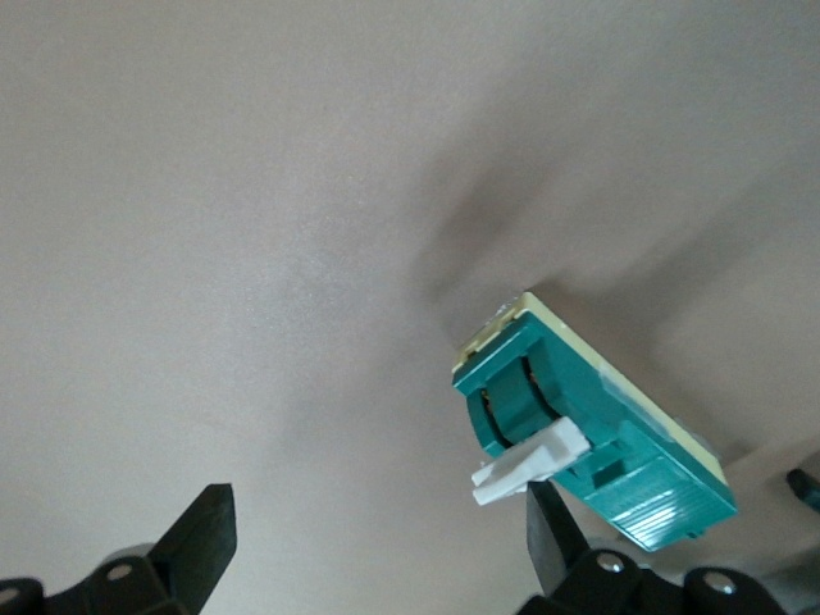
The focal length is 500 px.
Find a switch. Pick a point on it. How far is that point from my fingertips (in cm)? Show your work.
Where the fingertips would meet: at (380, 490), depth ≈ 16.4 cm
Switch: at (597, 423), depth ≈ 16.9 cm
Ahead = object depth − fingertip depth = 16.9 − 16.4 = 0.5 cm
Right of the fingertips ≈ 7.4 cm
Down from the fingertips ≈ -2.1 cm
Straight-line distance = √(ahead² + right² + down²) = √(0.5² + 7.4² + (-2.1)²) = 7.7 cm
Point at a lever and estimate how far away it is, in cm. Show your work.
Pixel: (527, 465)
Opposite edges: (473, 496), (581, 433)
Size in pixels = √((581 − 473)² + (496 − 433)²) = 125 px
Real size ≈ 4.1 cm
Distance = focal length × real size / size in pixels = 500 × 4.1 / 125 = 16.4 cm
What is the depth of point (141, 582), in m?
0.099
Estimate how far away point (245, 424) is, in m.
0.265
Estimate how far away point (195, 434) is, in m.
0.276
